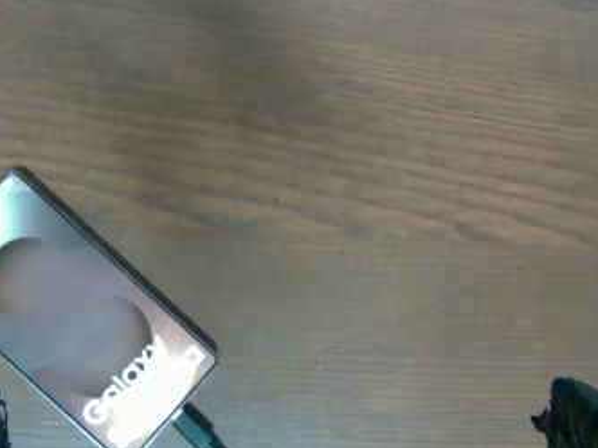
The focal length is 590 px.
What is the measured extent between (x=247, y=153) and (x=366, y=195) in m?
0.084

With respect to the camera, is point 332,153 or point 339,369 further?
point 332,153

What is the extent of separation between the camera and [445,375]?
37.9cm

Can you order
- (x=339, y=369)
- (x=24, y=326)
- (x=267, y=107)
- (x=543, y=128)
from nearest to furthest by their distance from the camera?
1. (x=24, y=326)
2. (x=339, y=369)
3. (x=267, y=107)
4. (x=543, y=128)

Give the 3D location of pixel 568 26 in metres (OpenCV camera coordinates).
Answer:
(0.211, -0.156, 0.455)

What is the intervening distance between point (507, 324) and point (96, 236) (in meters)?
0.271

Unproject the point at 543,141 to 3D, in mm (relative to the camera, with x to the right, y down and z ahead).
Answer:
(179, -61, 429)

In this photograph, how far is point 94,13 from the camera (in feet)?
1.234

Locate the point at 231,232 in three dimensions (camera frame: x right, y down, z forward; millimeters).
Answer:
(-42, 5, 368)

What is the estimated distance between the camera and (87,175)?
35.5 centimetres

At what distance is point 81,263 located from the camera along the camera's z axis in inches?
13.21

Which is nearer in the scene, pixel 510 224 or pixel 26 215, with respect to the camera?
pixel 26 215

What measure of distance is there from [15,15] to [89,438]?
0.263 meters

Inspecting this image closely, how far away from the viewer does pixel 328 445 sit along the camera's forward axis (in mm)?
355

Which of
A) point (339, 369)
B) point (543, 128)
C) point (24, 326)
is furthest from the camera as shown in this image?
point (543, 128)

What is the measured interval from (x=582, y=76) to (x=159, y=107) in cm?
32.0

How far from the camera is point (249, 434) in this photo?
0.347m

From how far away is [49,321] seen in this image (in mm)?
326

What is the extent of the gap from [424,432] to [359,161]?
0.586ft

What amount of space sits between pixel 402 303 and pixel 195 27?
9.02 inches

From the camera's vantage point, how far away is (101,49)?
0.373 m

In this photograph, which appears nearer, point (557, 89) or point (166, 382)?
point (166, 382)

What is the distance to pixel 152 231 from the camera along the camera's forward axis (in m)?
0.357
